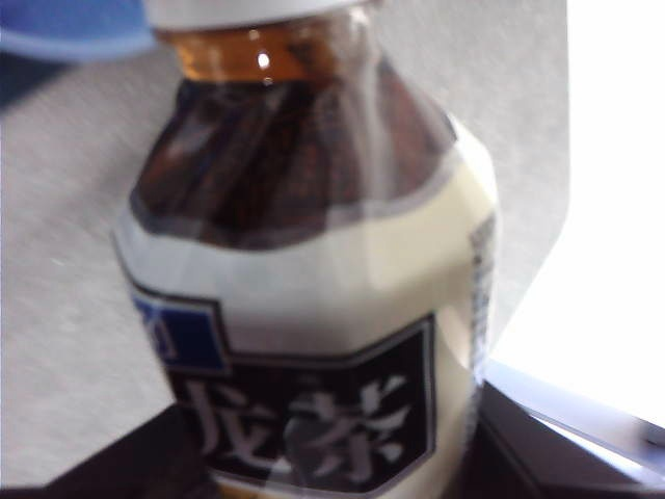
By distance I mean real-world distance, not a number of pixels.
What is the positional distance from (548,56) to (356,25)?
0.351 metres

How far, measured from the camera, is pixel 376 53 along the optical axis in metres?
0.313

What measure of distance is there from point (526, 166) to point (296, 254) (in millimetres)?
571

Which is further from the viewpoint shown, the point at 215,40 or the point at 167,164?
the point at 167,164

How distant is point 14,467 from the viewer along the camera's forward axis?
0.698ft

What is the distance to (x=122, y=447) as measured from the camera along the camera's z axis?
0.250ft

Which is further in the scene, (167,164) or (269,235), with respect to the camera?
(167,164)

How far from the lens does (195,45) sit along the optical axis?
0.189 metres

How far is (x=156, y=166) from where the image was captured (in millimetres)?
227

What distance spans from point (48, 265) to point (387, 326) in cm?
19.4

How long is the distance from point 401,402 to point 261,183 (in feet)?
0.174

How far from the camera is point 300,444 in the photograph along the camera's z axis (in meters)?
0.063

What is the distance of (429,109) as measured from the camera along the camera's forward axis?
1.246ft

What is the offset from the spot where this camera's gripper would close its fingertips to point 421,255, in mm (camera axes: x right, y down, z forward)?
(21, -28, 3)

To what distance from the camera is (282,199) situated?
8.0 centimetres

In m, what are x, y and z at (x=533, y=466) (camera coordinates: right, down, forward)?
(0.029, 0.033, 0.070)

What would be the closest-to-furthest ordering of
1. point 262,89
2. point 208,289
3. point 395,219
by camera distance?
point 208,289 < point 395,219 < point 262,89

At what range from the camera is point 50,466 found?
0.227 m

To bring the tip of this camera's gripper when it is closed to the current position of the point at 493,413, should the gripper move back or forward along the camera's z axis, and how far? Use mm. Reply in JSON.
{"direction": "back", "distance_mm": 37}

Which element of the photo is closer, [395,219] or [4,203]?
[395,219]

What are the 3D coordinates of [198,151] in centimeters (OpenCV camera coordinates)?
(-4.3, -2.9, 14.1)

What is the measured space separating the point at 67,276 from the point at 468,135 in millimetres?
355

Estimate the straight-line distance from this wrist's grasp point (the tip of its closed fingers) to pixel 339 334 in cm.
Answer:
6.9

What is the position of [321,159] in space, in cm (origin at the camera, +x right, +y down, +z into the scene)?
(-0.5, -2.4, 12.9)

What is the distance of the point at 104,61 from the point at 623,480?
0.225 meters

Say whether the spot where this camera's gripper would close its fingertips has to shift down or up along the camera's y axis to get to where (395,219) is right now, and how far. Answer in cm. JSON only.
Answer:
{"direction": "up", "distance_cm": 3.5}

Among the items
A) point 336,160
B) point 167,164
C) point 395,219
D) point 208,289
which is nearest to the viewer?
point 208,289
